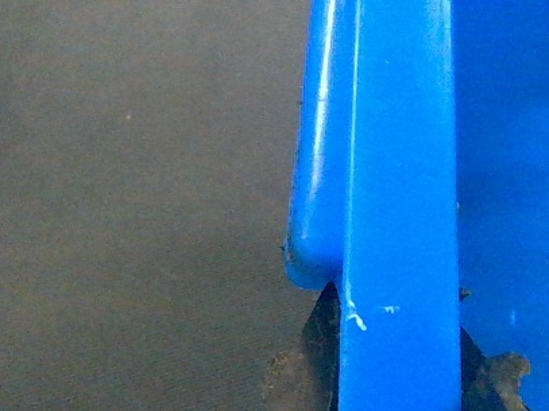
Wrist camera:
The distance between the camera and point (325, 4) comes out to 3in.
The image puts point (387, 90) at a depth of 3in.
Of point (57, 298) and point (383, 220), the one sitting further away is point (57, 298).
